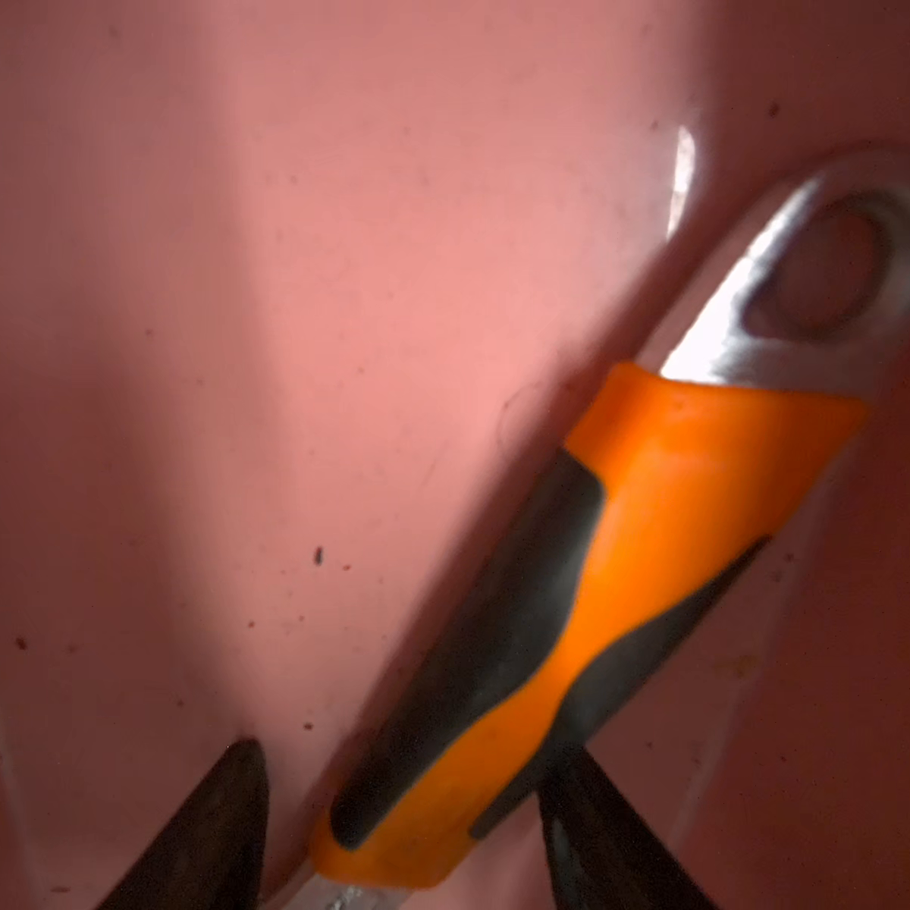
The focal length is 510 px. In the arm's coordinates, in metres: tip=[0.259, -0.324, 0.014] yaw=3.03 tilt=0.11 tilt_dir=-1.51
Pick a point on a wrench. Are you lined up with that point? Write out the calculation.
Wrench: at (589, 583)
Spot straight below the gripper: (404, 760)
Gap right in the image ≈ 0.024 m
Gap up in the image ≈ 0.045 m
Image right, in the arm's axes = (cos(yaw), sin(yaw)) = (cos(3.03), sin(3.03)) = (-0.994, 0.111)
Image up, in the arm's axes = (-sin(yaw), cos(yaw)) = (-0.111, -0.994)
Move = gap right × image right + gap up × image up = 0.024 × (-0.994, 0.111) + 0.045 × (-0.111, -0.994) = (-0.029, -0.042) m
Goal = tip + move = (0.259, -0.324) + (-0.029, -0.042) = (0.230, -0.366) m
Distance to move = √((-0.029)² + (-0.042)²) = 0.051 m
Lined up (within 0.02 m)? 0.051 ≥ 0.02, so no
